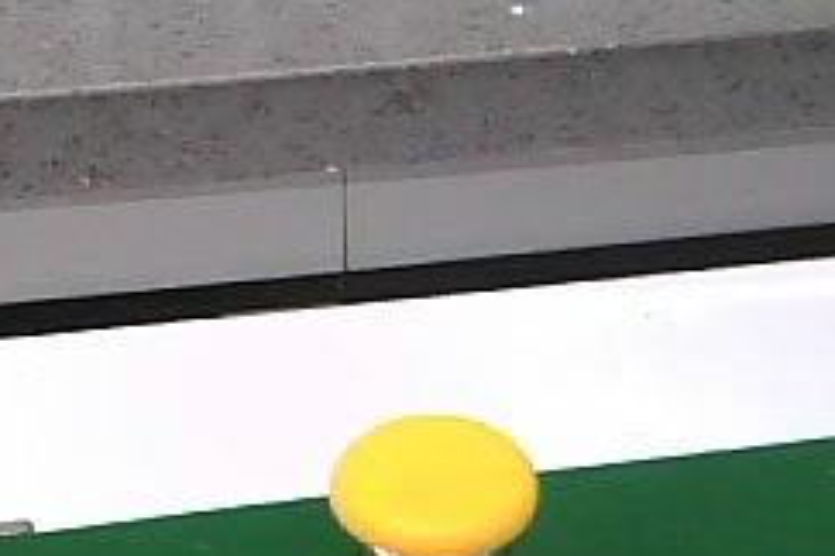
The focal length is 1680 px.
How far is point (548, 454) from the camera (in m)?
0.537
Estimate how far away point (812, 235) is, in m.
0.625
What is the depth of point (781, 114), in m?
0.586
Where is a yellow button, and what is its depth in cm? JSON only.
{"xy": [431, 489], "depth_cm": 31.6}
